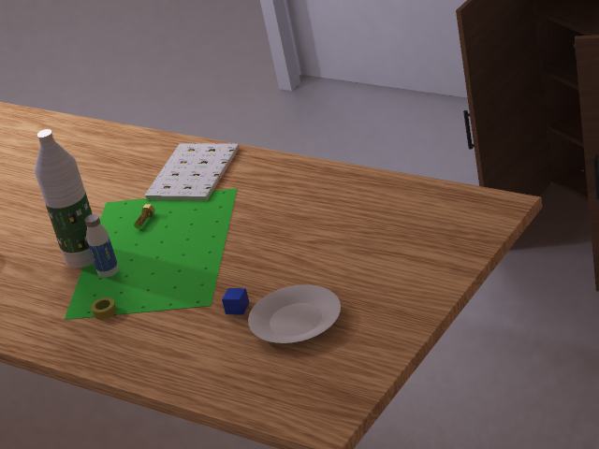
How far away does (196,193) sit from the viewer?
320.6cm

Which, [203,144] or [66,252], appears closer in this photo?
[66,252]

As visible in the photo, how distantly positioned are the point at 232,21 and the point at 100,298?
2727 mm

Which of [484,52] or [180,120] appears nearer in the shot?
[484,52]

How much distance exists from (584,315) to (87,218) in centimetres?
136.6

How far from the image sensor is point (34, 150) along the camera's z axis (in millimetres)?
3543

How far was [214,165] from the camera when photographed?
10.807 feet

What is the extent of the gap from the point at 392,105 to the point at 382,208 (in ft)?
5.627

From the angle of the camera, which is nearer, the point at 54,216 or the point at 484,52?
the point at 54,216

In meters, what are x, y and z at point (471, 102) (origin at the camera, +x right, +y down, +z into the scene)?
(0.441, -0.314, 3.676)

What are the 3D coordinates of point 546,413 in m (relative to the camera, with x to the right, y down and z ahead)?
(0.579, 0.445, 3.361)

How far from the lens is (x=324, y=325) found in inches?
107.11

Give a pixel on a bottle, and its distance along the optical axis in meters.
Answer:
(64, 199), 2.966 meters

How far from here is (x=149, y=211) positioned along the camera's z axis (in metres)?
3.170

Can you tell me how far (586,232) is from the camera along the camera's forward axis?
154.68 inches

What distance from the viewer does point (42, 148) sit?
115.44 inches

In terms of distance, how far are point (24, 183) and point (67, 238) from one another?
44.3cm

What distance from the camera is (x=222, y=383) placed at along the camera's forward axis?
8.693ft
